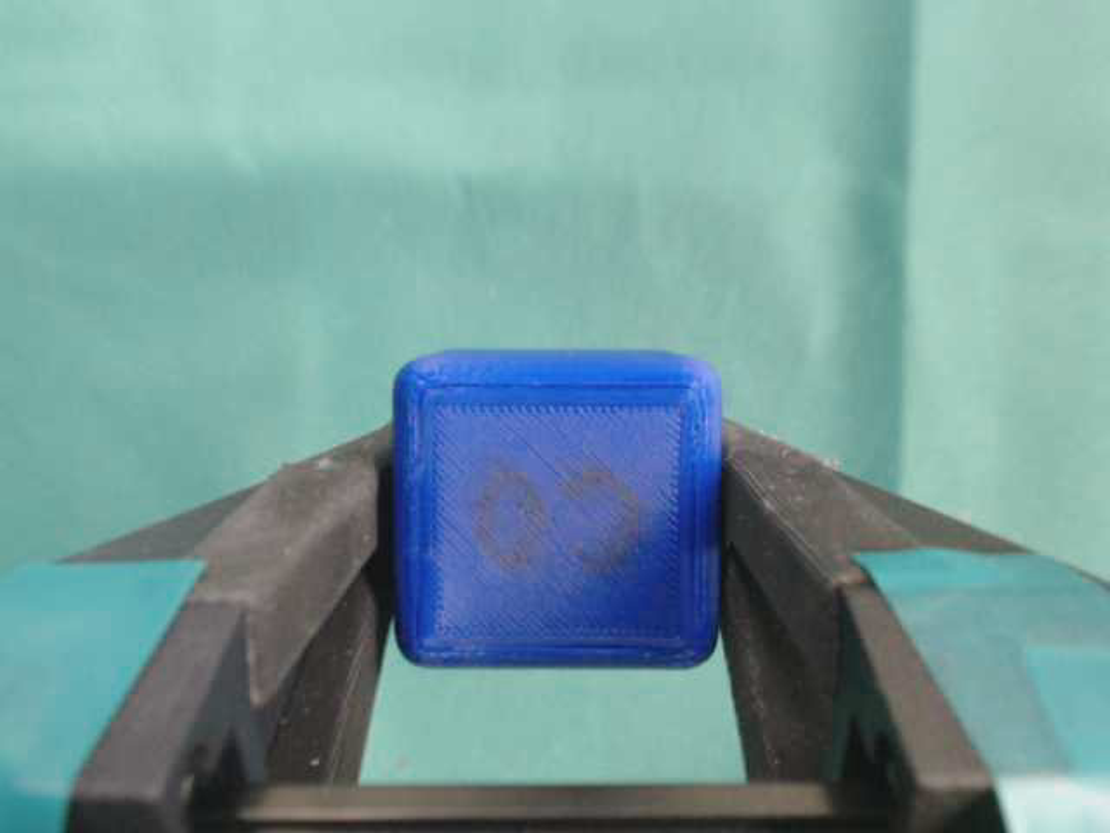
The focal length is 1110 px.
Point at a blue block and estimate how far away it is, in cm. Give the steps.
Location: (557, 512)
Edges: (394, 509), (718, 509)
Size in the image = 718 − 394 = 324 px
True size ≈ 3.9 cm
Depth = focal length × true size ÷ size in the image = 1110 × 3.9 ÷ 324 = 13.4 cm
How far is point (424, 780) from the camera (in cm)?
26.8
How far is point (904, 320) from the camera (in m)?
0.276
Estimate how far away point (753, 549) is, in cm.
11.9
